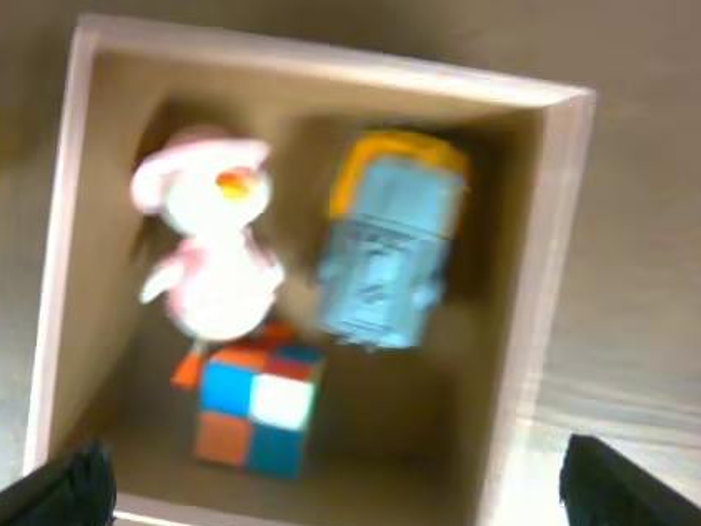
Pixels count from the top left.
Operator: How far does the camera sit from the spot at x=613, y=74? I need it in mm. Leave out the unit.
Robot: 297
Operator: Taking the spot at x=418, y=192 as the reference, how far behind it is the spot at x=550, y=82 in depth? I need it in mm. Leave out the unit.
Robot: 68
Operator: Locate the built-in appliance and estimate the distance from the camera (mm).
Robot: Not in frame.
